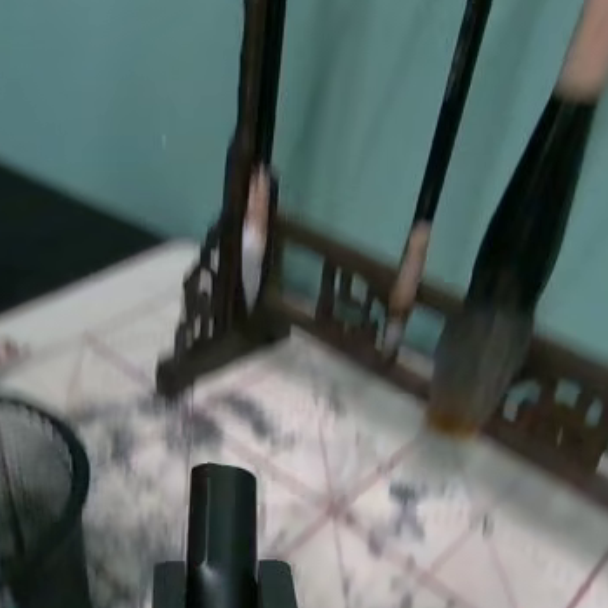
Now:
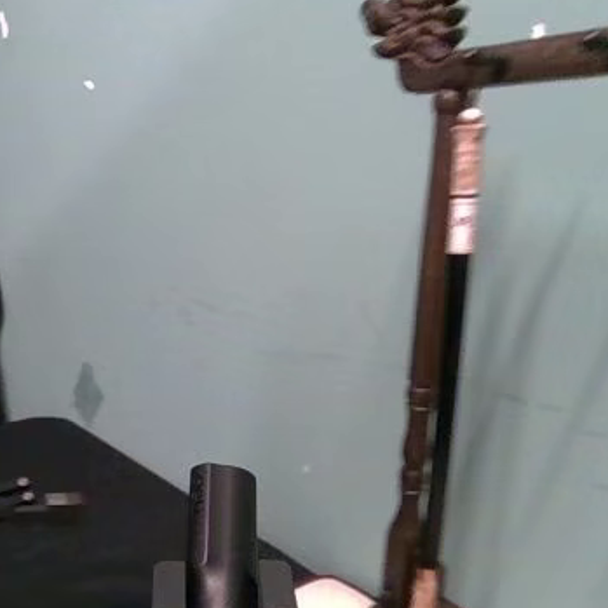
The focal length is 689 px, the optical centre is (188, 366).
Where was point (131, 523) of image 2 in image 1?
out of view
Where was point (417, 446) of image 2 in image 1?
[252, 50]
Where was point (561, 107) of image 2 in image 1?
out of view
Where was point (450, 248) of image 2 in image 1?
out of view
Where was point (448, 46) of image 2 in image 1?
out of view
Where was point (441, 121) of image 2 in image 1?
out of view
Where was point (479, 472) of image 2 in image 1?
[322, 115]
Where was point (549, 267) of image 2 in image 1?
out of view
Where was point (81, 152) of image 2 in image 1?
out of view
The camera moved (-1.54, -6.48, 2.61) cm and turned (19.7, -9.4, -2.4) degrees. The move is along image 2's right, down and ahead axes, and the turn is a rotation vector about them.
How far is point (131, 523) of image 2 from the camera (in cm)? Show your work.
Match in image 1: out of view, so can't triangulate
Depth by eye: about 58.9 cm
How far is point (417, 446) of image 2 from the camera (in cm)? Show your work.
Match in image 1: (252, 50)
Lens distortion: small
Corrected for the turn = (252, 50) rotated by (-19.7, 9.4, 2.4) degrees = (367, 307)
Disparity in y = 307 - 446 = -139 px
Pixels from centre = 307 - 366 = -59 px
Depth = (focal length * move down - pixels from centre * move ahead) / disparity = (689 * (-6.48) - (-59) * 2.61) / (-139) = (-4464.72 - (-153.99)) / (-139) = -4310.73 / (-139) = 31.0 cm
